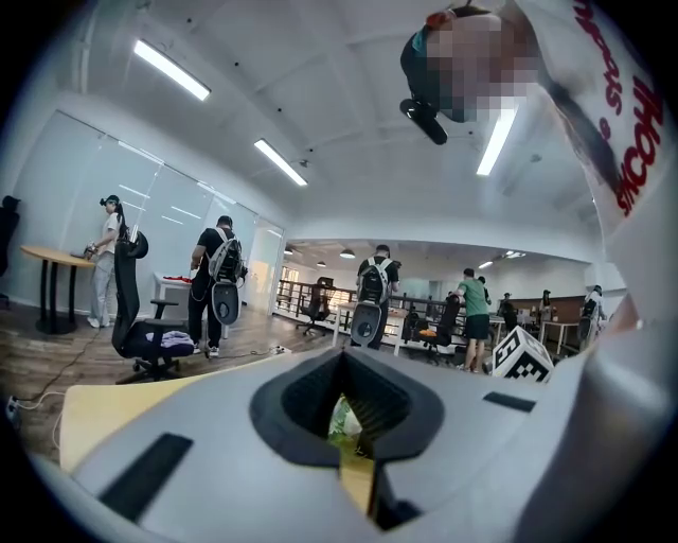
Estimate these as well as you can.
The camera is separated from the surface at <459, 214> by 2.622 m.
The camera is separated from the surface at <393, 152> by 2.545 m.
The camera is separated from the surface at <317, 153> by 2.805 m.
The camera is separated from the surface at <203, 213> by 2.153 m.
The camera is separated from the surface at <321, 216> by 3.826 m.
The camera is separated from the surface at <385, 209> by 3.218 m.
